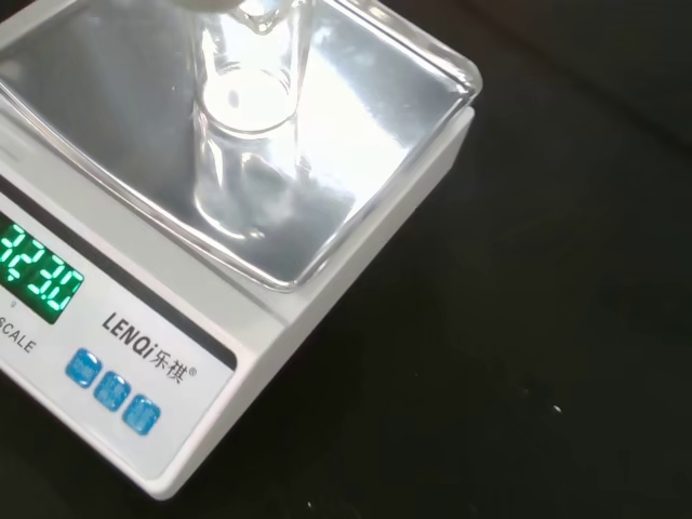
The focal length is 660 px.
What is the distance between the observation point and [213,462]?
310 millimetres

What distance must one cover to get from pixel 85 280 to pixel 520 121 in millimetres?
272

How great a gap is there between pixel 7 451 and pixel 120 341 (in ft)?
0.271

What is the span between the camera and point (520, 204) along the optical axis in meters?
0.388

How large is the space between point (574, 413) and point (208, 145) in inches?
8.84

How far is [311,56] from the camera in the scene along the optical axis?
1.045 ft

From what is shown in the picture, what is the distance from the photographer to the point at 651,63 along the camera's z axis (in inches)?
17.54

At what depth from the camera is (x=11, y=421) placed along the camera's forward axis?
306mm

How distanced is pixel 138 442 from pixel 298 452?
0.078m

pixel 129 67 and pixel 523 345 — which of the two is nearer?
pixel 129 67

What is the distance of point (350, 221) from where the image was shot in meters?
0.280

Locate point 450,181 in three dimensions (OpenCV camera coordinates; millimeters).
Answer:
(60, -47, 389)

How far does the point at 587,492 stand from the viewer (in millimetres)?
324

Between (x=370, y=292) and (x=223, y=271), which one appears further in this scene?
(x=370, y=292)

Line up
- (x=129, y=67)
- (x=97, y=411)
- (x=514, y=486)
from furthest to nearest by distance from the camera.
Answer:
(x=514, y=486) → (x=129, y=67) → (x=97, y=411)

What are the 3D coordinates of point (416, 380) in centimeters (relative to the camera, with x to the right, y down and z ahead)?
(3.5, 6.1, 33.8)

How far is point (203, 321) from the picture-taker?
273 millimetres

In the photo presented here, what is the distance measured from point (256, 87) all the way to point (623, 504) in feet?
0.874

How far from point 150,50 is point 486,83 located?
0.705 feet

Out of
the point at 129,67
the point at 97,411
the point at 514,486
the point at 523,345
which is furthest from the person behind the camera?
the point at 523,345

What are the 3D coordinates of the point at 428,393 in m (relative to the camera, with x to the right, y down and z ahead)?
(0.040, 0.067, 0.336)

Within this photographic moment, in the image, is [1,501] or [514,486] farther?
[514,486]

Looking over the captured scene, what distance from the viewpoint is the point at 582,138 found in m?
0.413
